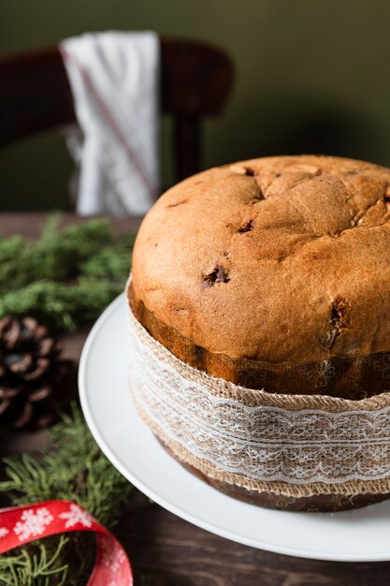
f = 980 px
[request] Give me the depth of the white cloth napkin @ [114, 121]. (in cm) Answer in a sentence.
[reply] Seen from the camera, the white cloth napkin @ [114, 121] lies at a depth of 145.2 cm.
